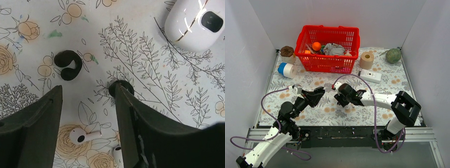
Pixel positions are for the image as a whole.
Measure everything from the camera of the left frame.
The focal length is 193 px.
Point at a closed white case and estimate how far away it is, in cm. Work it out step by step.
Position in the image: (200, 18)
Edges: (175, 2), (221, 33)
Apparent size = √((221 − 175)² + (33 − 2)²) = 55 px
Physical size ≈ 4.4 cm
Depth = focal length × physical size ÷ apparent size = 193 × 4.4 ÷ 55 = 15.4 cm
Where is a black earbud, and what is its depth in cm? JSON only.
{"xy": [66, 64], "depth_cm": 17.4}
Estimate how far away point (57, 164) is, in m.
0.20
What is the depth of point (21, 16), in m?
0.17
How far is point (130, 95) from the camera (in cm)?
12.0
